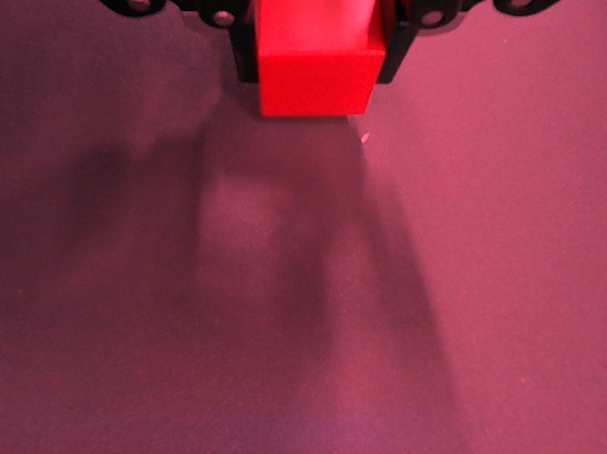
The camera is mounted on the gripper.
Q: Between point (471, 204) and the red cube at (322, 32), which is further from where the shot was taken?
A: Given the red cube at (322, 32) and point (471, 204), the farther one from the lens is point (471, 204).
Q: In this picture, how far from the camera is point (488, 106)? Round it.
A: The range from the camera to point (488, 106) is 18 cm.
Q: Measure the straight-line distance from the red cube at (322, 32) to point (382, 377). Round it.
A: Going straight from the red cube at (322, 32) to point (382, 377) covers 9 cm.
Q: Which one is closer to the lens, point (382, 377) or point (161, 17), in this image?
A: Looking at point (382, 377) and point (161, 17), what sits nearer the lens is point (382, 377).
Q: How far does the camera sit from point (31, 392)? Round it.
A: From the lens, point (31, 392) is about 11 cm away.
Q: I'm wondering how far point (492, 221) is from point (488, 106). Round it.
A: The segment joining point (488, 106) and point (492, 221) has a length of 5 cm.
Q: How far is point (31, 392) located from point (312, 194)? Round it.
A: As the crow flies, point (31, 392) to point (312, 194) is 9 cm.
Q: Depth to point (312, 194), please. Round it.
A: The range from the camera to point (312, 194) is 15 cm.
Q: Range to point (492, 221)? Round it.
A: Point (492, 221) has a depth from the camera of 16 cm.
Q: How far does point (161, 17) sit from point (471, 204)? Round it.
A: From point (471, 204) to point (161, 17) it is 13 cm.
